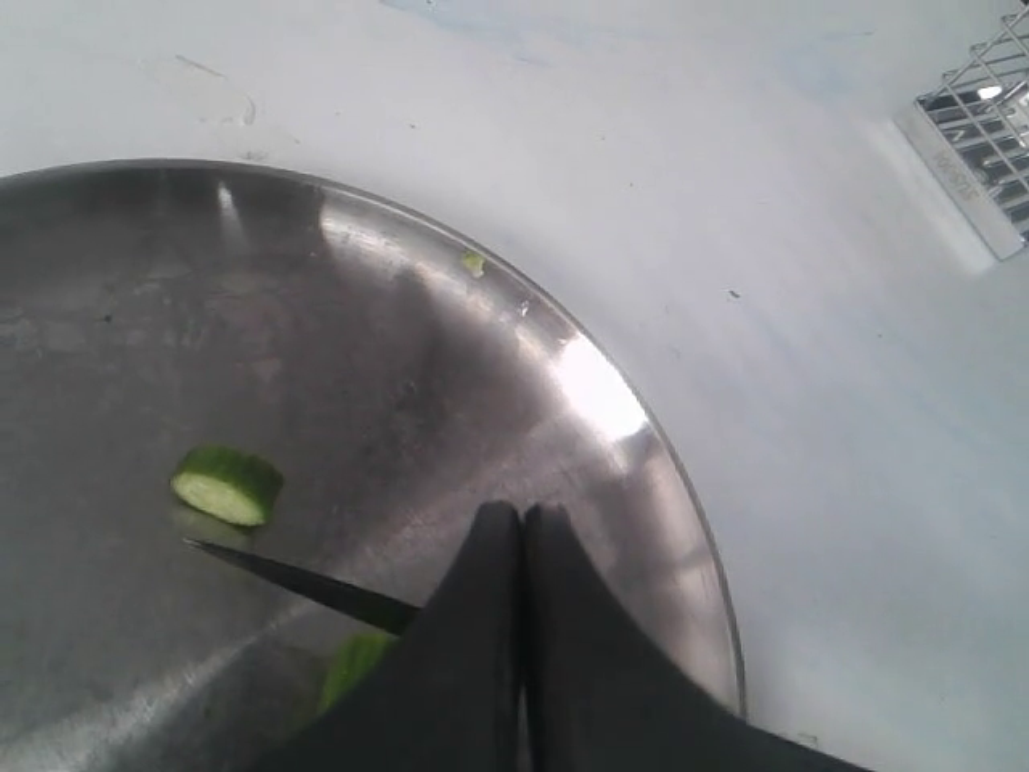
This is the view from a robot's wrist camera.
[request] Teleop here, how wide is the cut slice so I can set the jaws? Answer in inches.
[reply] 1.0 inches
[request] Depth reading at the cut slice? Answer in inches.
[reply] 7.6 inches
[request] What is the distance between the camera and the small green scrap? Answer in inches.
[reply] 10.6 inches
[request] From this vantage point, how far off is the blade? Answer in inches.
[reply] 8.3 inches
